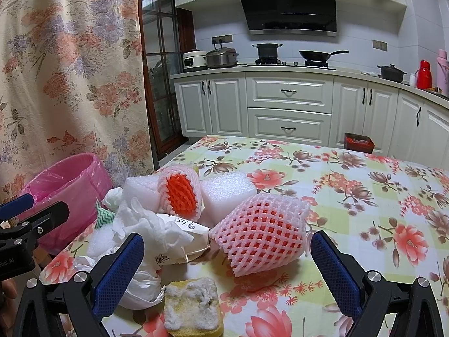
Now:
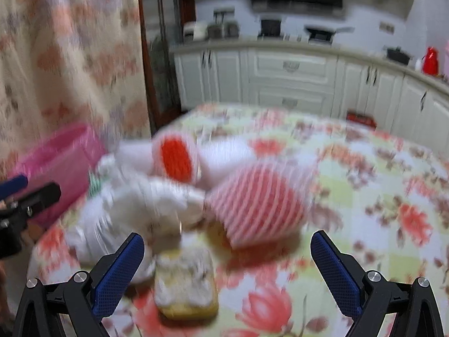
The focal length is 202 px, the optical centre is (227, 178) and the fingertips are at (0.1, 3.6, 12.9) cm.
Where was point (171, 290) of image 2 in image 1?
[179, 316]
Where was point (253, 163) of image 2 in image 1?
[254, 195]
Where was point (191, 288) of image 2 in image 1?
[198, 314]
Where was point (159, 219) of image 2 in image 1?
[167, 251]
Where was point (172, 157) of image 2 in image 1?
[178, 193]
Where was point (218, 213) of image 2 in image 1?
[221, 244]
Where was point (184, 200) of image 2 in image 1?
[189, 233]
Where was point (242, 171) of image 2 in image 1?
[243, 203]
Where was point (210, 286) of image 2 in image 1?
[216, 311]
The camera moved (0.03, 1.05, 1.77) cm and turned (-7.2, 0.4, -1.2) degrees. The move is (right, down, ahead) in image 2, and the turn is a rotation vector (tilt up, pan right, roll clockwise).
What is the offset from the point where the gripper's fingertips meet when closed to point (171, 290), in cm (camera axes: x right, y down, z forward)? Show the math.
Match in image 1: (179, 316)
Lens distortion: too large to triangulate
Estimated depth ≈ 14.8 cm
Right of the camera ≈ -4.9 cm
Down from the camera ≈ 9.6 cm
From the fingertips = (right, down, depth) - fingertips = (-4.9, 9.6, 14.8) - (0.1, 3.6, 12.9) = (-5.0, 6.0, 1.9) cm
Would the fingertips close on that exact spot? no
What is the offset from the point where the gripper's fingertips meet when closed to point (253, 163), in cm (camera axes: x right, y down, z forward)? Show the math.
Match in image 1: (254, 195)
Lens distortion: small
Corrected for the turn = (254, 195) rotated by (7.2, -0.4, 1.2) degrees = (252, 170)
Shift in y = 170 - 163 = 7 px, too small to triangulate
Estimated depth ≈ 20.9 cm
Right of the camera = (x - centre x) × depth / focal length = (253 - 227) × 20.9 / 202 = 2.7 cm
Down from the camera = (y - centre y) × depth / focal length = (163 - 178) × 20.9 / 202 = -1.6 cm
From the fingertips = (right, down, depth) - fingertips = (2.7, -1.6, 20.9) - (0.1, 3.6, 12.9) = (2.6, -5.2, 8.0) cm
Would the fingertips close on that exact spot? no
